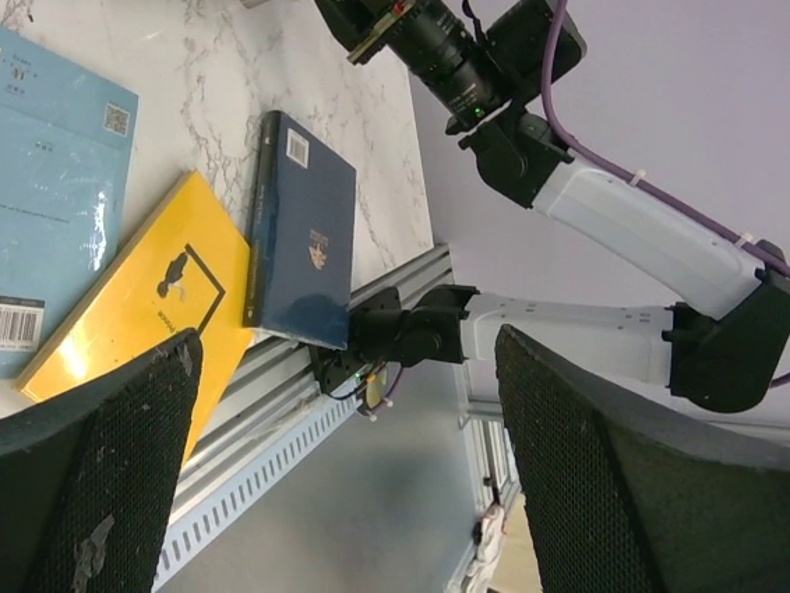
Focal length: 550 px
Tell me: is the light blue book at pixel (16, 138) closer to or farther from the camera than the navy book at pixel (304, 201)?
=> closer
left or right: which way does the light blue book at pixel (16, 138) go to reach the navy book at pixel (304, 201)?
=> right
